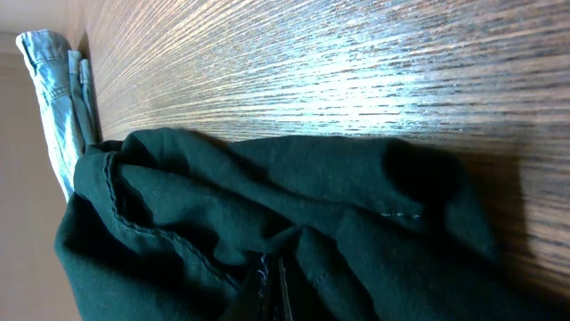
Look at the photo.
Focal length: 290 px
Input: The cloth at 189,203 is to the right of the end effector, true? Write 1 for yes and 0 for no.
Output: 0
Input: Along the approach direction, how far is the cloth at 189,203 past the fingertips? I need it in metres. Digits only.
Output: 0.029
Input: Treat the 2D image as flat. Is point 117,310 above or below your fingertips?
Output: below
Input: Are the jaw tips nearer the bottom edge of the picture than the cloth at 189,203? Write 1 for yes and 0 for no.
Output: 1
